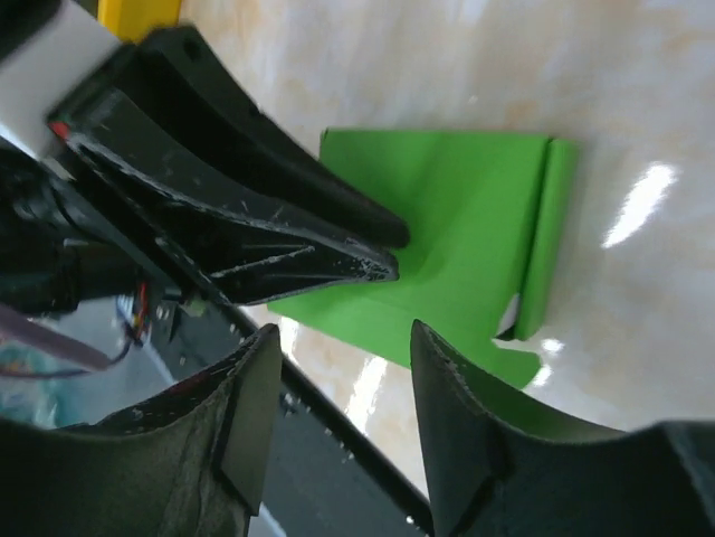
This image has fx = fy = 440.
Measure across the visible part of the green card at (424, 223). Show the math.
Physical size ≈ 10.5 cm
Opposite edges: (399, 363), (442, 131)
Size in the image = √((442 − 399)² + (363 − 131)²) = 236 px
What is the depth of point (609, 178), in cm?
17.2
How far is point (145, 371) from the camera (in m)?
0.500
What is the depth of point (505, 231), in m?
0.168
